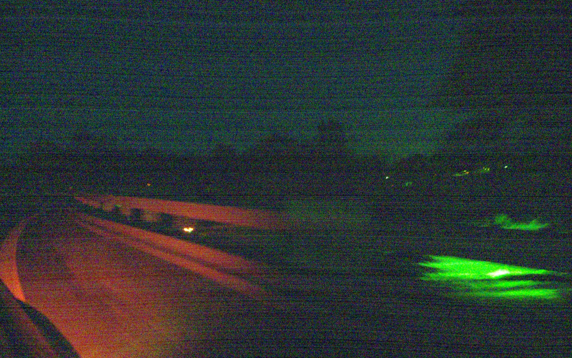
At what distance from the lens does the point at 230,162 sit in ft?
231

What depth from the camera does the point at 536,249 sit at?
23.2m

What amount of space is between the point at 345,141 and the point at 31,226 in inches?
2216

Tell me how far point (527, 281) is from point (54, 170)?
7930 cm

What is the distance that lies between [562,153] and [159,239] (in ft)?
159

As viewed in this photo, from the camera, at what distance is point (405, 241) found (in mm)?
7939

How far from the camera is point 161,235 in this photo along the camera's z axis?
47866 millimetres

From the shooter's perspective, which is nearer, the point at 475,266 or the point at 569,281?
the point at 569,281

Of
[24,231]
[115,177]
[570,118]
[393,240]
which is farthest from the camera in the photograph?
[115,177]

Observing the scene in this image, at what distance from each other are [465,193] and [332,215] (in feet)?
23.6

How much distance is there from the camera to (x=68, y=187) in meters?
67.2

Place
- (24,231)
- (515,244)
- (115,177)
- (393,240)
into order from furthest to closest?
1. (115,177)
2. (515,244)
3. (24,231)
4. (393,240)

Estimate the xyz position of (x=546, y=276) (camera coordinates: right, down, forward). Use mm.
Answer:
(1365, 490, 1529)

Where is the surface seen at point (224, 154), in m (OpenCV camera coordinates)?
(-13.58, -5.51, 70.56)

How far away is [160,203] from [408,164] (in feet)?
154

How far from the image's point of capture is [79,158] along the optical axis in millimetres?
73182

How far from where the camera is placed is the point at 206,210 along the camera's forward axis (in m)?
66.2

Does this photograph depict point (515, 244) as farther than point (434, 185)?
Yes

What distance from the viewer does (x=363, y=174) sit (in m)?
8.44

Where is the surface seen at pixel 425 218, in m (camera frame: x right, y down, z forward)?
(4.09, 1.11, 8.44)

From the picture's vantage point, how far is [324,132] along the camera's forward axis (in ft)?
210

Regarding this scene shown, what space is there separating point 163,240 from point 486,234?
42930mm
